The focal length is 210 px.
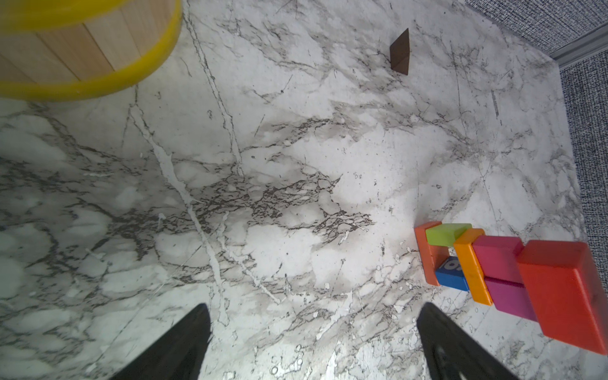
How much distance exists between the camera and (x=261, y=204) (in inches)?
6.85

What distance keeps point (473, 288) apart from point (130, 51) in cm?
31.1

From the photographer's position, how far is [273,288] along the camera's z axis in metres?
0.17

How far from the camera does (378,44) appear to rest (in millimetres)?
251

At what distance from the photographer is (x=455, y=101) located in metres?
0.30

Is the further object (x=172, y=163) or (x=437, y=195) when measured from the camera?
(x=437, y=195)

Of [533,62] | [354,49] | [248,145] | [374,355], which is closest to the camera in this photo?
[248,145]

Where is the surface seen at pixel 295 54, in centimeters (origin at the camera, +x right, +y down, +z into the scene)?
(-1.6, -12.6, 20.3)

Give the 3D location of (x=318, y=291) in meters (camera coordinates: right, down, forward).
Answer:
(0.005, 0.079, 0.185)

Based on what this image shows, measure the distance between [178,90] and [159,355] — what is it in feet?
0.53

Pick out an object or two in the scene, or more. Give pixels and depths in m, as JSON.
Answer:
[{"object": "tower", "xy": [493, 262], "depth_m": 0.175}, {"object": "dark brown block", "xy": [399, 52], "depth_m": 0.244}]

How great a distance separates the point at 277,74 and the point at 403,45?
0.15m

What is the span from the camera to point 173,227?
147 millimetres

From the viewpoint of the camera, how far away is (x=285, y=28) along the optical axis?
7.94 inches

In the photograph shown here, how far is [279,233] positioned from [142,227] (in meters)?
0.09

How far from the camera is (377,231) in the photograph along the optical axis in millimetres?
219

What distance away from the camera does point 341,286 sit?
195mm

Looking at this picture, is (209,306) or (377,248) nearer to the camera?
(209,306)
